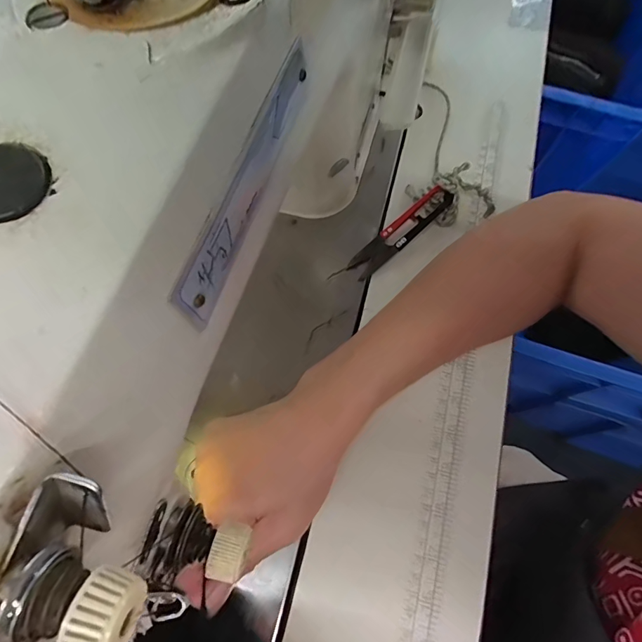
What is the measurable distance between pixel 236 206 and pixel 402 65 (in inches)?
10.53

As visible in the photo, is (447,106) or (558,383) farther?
(558,383)

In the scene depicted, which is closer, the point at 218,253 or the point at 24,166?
the point at 24,166

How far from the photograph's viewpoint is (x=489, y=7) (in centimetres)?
50.7

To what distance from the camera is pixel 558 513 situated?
0.411 m

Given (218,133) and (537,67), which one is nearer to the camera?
(218,133)

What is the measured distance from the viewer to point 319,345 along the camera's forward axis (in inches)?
12.82

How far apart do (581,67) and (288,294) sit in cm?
67.3

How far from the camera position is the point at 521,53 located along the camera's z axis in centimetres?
47.3

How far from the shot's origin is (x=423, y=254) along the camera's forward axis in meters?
0.356

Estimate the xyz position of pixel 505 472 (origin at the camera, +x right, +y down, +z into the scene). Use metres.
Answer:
(0.191, 0.157, 0.439)

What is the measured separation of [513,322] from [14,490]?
0.317m

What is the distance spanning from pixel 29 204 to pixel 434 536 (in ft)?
0.912

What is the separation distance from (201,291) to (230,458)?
13.8cm

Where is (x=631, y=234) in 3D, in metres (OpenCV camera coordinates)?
(0.224, -0.062, 0.305)

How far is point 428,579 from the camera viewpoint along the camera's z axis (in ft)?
0.864

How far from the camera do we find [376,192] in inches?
15.13

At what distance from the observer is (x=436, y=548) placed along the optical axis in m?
0.269

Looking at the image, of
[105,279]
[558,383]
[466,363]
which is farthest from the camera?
[558,383]

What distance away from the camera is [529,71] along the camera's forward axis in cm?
45.7

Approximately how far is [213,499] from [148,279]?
15.4cm

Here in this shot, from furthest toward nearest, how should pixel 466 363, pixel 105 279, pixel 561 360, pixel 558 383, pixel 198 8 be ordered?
pixel 558 383
pixel 561 360
pixel 466 363
pixel 198 8
pixel 105 279

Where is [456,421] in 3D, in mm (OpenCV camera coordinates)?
(96, 70, 298)
